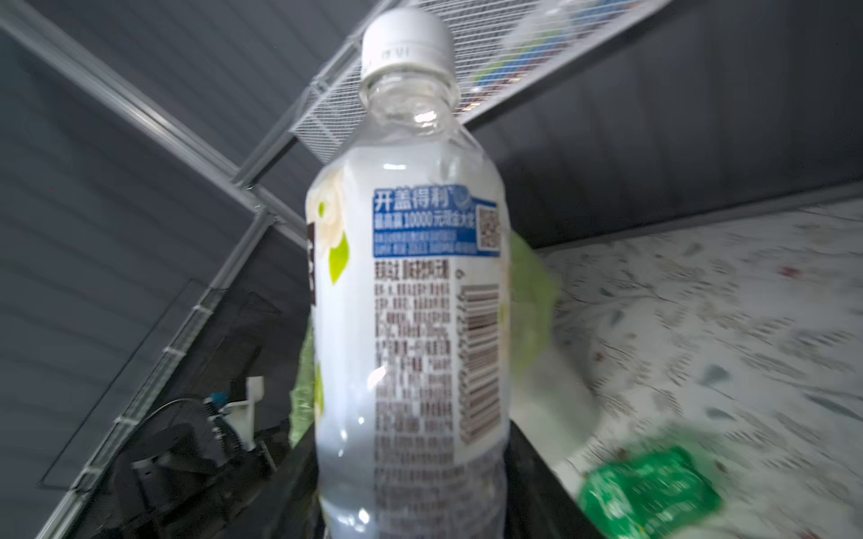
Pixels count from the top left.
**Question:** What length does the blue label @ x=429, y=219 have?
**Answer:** approx. 3.0 centimetres

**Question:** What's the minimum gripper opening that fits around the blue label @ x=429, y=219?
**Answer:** approx. 1.4 centimetres

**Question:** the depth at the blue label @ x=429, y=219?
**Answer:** approx. 6.5 centimetres

